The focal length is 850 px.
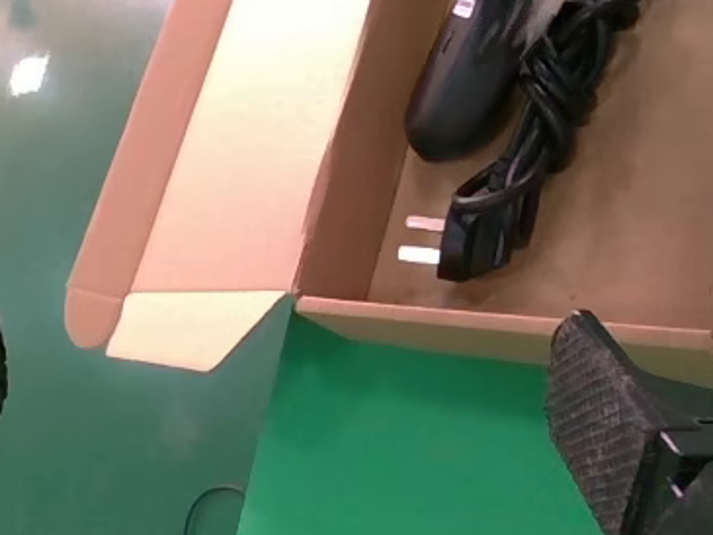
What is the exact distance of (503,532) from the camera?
1.163ft

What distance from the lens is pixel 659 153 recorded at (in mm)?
383

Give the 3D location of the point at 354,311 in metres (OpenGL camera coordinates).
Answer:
(-0.002, -0.018, -0.359)

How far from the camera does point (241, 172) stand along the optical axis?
18.78 inches

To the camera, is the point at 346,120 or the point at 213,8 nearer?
the point at 346,120

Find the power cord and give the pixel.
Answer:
(559, 49)

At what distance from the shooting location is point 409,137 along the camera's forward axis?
42.8 cm

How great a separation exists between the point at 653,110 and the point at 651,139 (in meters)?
0.014

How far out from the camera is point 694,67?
1.277ft

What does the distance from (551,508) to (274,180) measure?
0.210m

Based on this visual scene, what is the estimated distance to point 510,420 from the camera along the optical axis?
37.1cm

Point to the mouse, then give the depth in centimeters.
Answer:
[463, 94], 40.3 centimeters

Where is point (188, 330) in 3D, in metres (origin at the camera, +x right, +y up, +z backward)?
(-0.088, -0.033, -0.433)

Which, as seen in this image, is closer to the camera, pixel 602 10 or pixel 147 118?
pixel 602 10

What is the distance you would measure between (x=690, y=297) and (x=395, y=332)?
11.5 centimetres

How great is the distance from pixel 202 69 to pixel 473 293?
263 millimetres

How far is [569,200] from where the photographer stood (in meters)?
0.395

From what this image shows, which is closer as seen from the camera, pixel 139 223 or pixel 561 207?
pixel 561 207

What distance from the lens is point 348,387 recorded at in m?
0.414
